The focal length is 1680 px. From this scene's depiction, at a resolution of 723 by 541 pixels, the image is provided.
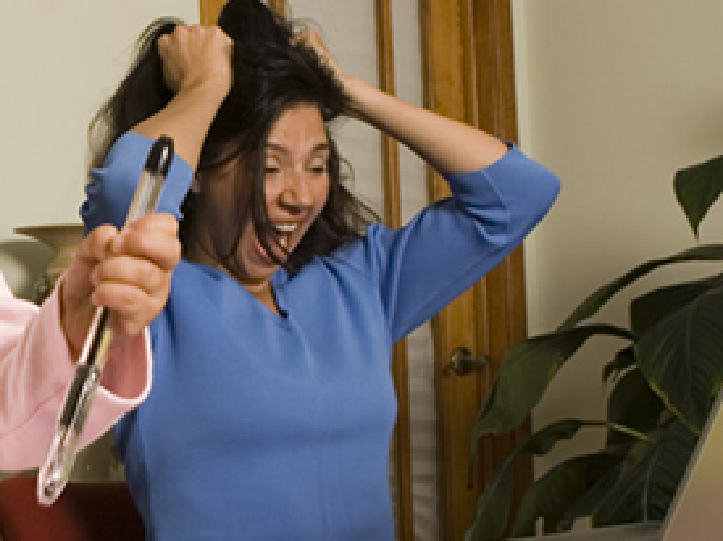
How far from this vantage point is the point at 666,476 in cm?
281

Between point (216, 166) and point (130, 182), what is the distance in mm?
205

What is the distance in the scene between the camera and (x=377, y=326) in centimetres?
216

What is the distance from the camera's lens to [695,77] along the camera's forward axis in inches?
155

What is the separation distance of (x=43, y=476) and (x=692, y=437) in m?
2.17

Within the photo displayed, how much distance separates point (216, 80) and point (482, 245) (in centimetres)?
47

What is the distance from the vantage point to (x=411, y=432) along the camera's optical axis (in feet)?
13.7

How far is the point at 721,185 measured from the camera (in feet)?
10.0

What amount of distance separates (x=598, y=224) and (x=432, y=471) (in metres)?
0.73

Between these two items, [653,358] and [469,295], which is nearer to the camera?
[653,358]

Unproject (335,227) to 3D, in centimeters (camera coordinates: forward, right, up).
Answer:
(230, -4, 6)

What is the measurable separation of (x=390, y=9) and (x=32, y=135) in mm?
1174

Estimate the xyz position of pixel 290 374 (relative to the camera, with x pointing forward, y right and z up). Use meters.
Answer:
(1.99, -0.08, -0.12)

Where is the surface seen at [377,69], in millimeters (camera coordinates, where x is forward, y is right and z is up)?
(4176, 38, 497)

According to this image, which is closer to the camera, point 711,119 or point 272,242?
point 272,242

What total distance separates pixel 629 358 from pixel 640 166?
683 mm

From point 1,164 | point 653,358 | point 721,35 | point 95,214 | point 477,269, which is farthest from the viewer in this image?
point 721,35

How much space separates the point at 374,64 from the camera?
13.7ft

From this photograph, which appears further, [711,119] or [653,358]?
[711,119]

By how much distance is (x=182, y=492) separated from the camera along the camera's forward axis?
1.90 meters

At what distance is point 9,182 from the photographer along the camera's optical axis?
10.9 ft

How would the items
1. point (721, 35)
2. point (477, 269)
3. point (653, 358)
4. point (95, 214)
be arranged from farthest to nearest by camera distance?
point (721, 35)
point (653, 358)
point (477, 269)
point (95, 214)

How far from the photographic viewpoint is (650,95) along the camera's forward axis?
13.3 ft
